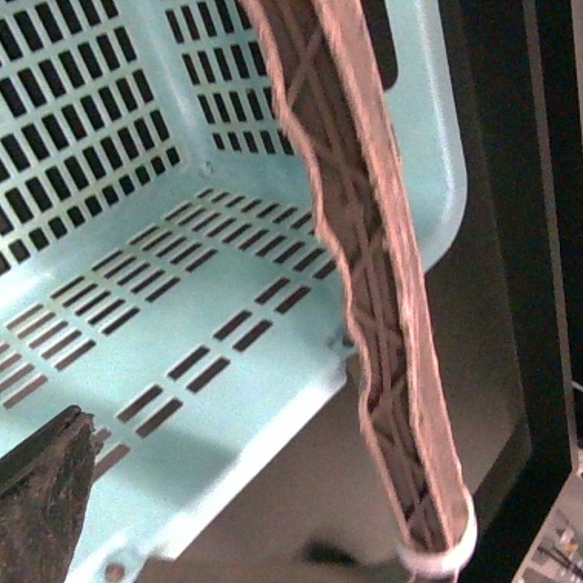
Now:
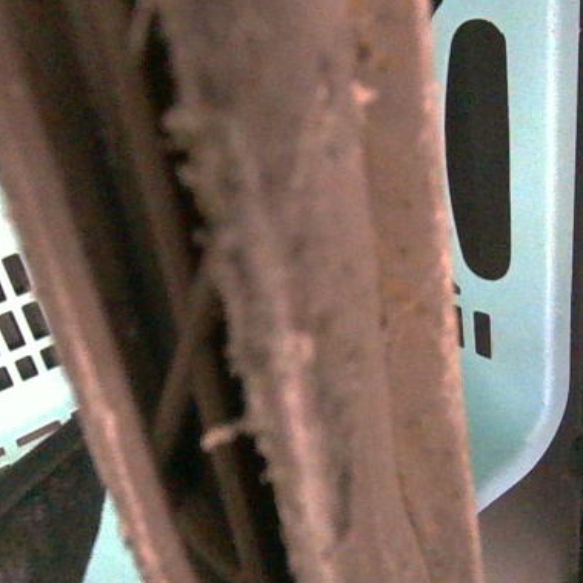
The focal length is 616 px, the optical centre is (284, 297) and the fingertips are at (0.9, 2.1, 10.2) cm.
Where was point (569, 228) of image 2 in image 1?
[438, 23]
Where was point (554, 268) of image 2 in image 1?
[432, 65]
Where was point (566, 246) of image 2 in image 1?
[439, 41]
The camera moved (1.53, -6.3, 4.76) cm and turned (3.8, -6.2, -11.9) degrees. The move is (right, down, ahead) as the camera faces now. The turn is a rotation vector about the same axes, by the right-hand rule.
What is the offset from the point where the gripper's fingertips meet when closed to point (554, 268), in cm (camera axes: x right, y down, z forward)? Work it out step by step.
Same point in image 1: (432, 65)
Lens distortion: small
With the camera's turn undone = (432, 65) rotated by (-3.8, 6.2, 11.9) degrees = (542, 145)
Shift in y = 145 - 268 = -123 px
Pixels from centre = 145 - 297 = -152 px
Depth = (focal length * move down - pixels from centre * move ahead) / shift = (616 * (-6.3) - (-152) * 4.76) / (-123) = (-3880.8 - (-723.52)) / (-123) = -3157.28 / (-123) = 25.7 cm
Right of the camera = (x - centre x) * depth / focal length = (554 - 284) * 25.7 / 616 = 11.3 cm
Down from the camera = (y - centre y) * depth / focal length = (268 - 297) * 25.7 / 616 = -1.2 cm
Offset = (right, down, depth) - fingertips = (11.3, -1.2, 25.7) - (0.9, 2.1, 10.2) = (10.4, -3.3, 15.5) cm
Between the fingers? no
